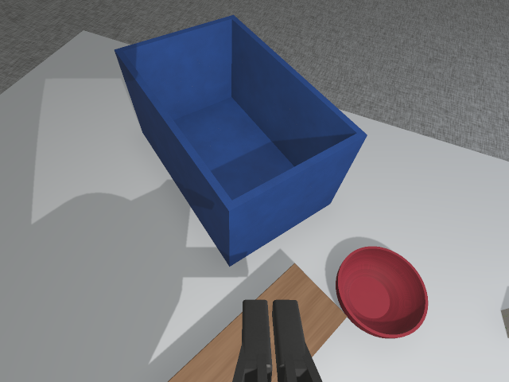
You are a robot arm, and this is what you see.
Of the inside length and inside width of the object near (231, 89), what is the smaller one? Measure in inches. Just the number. 6.3
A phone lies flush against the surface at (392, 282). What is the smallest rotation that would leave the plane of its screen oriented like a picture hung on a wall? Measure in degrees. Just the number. 49
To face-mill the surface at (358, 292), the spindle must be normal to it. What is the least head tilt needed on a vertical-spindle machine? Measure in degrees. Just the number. 0
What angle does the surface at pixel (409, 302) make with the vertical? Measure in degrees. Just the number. 35
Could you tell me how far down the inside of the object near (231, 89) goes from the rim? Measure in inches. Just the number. 5.5
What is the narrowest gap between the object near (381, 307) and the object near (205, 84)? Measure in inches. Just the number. 3.1
